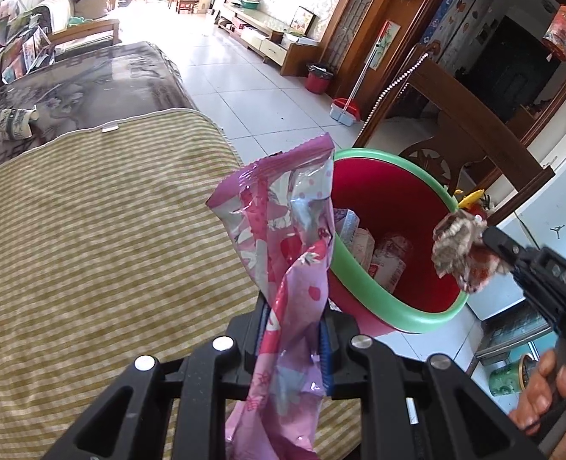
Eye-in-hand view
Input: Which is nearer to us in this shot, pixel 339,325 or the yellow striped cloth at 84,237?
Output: Pixel 339,325.
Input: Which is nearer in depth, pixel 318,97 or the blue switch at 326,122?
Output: I can't tell, because I don't see any blue switch.
